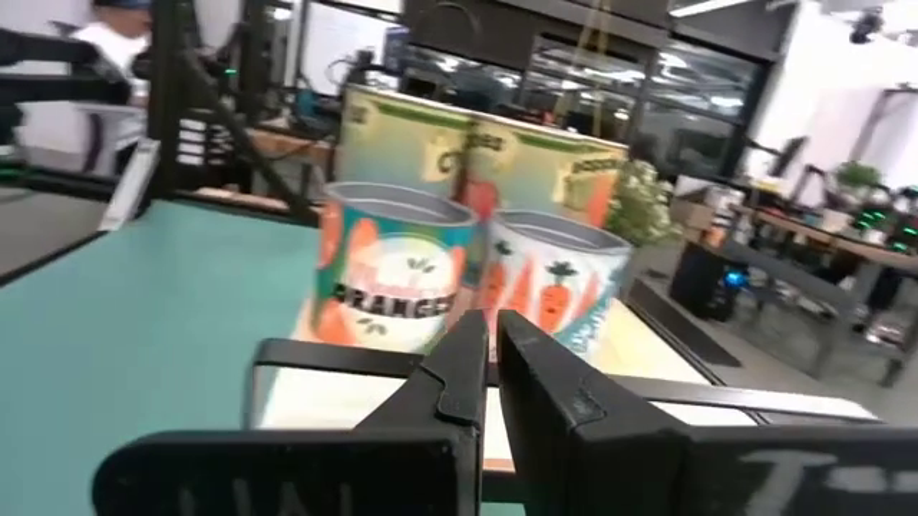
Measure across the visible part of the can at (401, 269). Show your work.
Real size ≈ 6.2 cm
Edges: (319, 259), (460, 276)
Apparent size = sqrt((460 - 319)^2 + (276 - 259)^2) = 142 px
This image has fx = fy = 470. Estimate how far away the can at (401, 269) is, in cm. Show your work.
Distance from the camera = focal length * real size / apparent size = 470 * 6.2 / 142 = 20.5 cm
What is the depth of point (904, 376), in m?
3.09
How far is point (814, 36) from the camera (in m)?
4.18
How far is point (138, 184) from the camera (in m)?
0.63
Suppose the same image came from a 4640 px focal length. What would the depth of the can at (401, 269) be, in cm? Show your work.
Distance from the camera = focal length * real size / apparent size = 4640 * 6.2 / 142 = 202.6 cm
